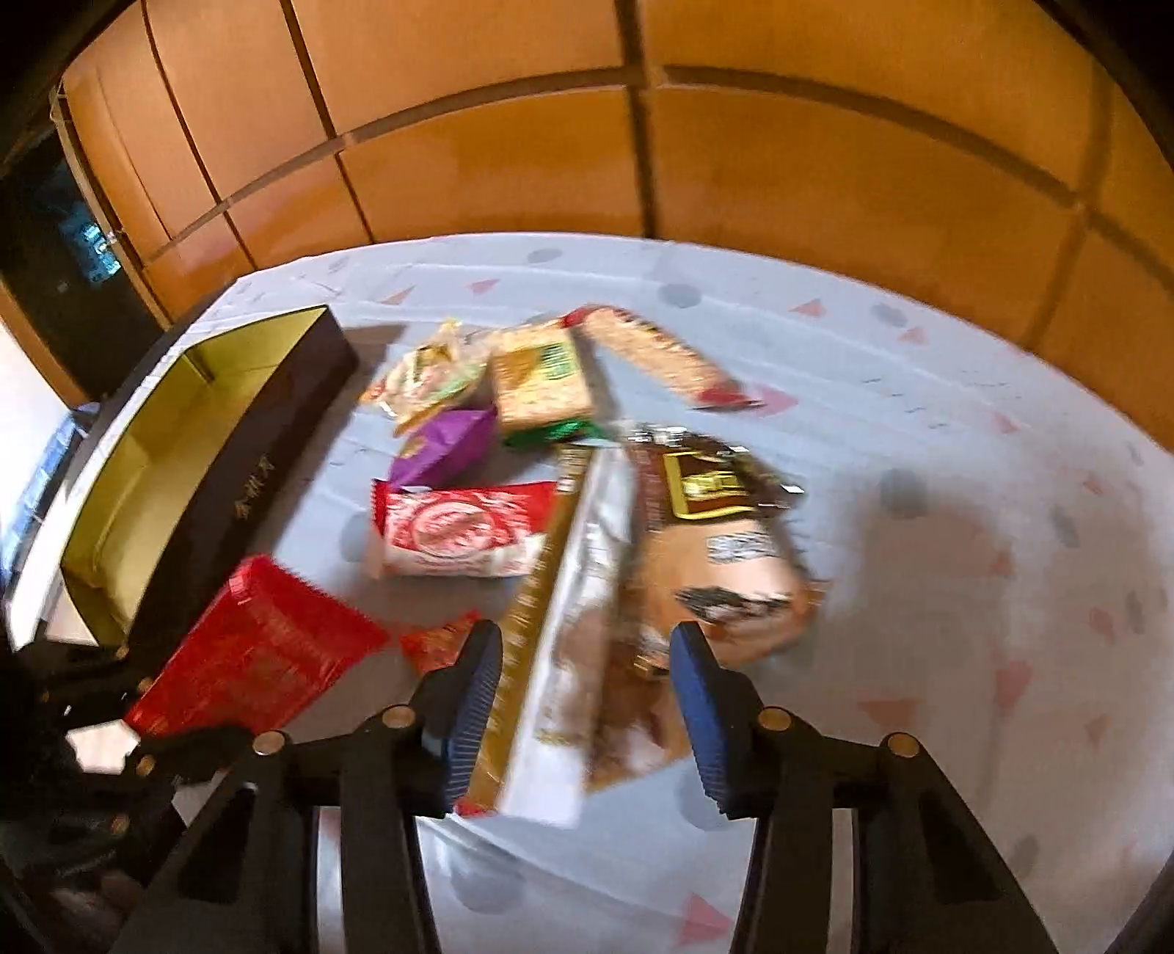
If a second camera were placed far out along the first camera's view direction, facing back at it, which object would it see as closer, the purple packet at column 446, row 445 or the red packet at column 230, row 654?
The purple packet.

Would moving the red packet at column 230, row 654 rightward in the camera view bring it horizontally closer to the purple packet at column 446, row 445?
Yes.

Would the purple packet at column 446, row 445 need a longer hook than the red packet at column 230, row 654 to pull it in to the camera?
Yes.

If you average the pixel positions of the purple packet at column 446, row 445 and the red packet at column 230, row 654, is the result to the right or left of the purple packet at column 446, row 445?
Left.

